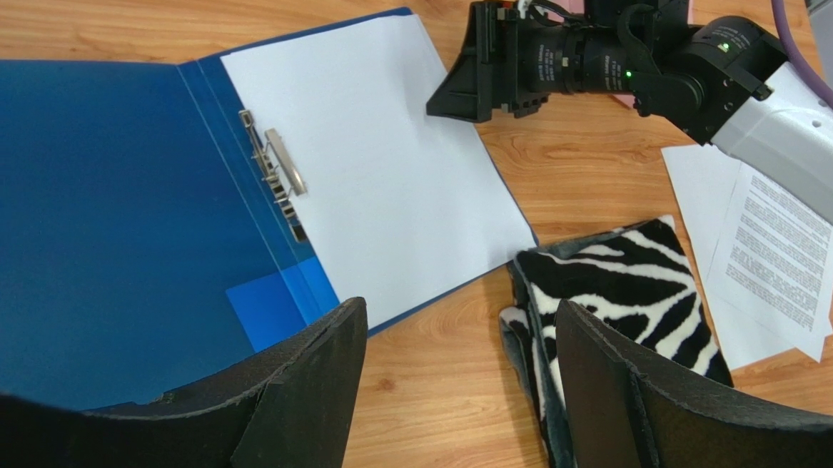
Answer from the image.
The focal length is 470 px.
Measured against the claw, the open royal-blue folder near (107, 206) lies left.
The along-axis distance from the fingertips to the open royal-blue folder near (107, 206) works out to 20.0 cm.
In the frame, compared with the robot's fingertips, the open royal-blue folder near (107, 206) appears higher.
